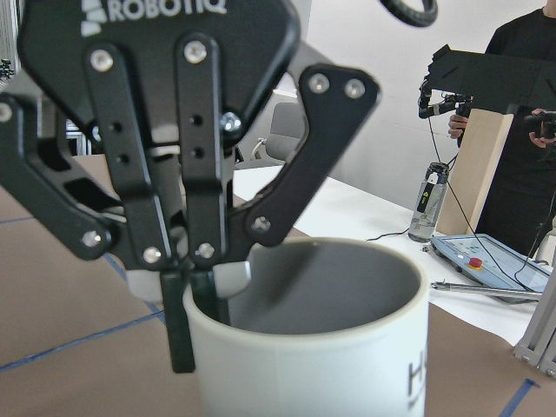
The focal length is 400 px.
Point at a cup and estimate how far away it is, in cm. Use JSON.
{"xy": [323, 339], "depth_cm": 11.5}
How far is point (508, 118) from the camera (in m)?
1.141
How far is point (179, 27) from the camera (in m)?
0.118
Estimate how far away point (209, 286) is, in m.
0.137
